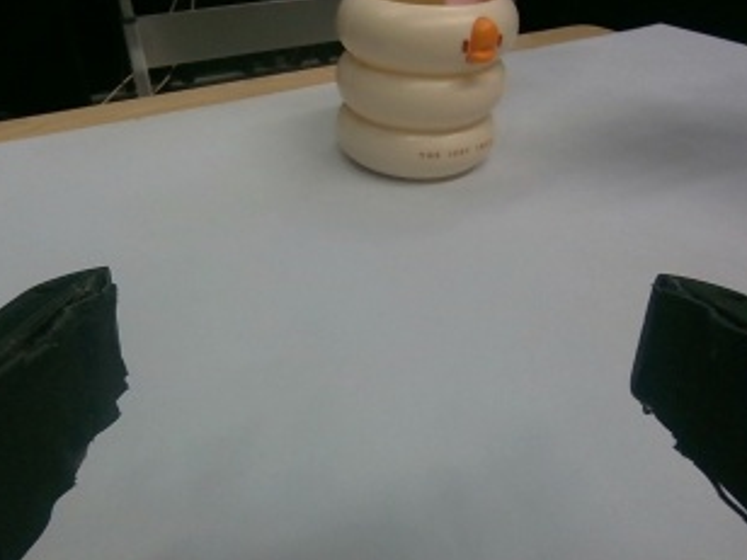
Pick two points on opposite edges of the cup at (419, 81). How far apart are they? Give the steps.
Real size ≈ 9.5 cm
Edges: (338, 81), (503, 81)
Size in the image = 503 - 338 = 165 px
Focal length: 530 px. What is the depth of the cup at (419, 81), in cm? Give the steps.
Distance from the camera = focal length × real size / size in the image = 530 × 9.5 / 165 = 30.5 cm
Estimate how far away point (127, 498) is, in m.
0.170
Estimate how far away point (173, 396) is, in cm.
20.1
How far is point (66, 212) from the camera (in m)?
0.301
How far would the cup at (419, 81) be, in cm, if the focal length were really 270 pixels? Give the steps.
Distance from the camera = focal length × real size / size in the image = 270 × 9.5 / 165 = 15.5 cm
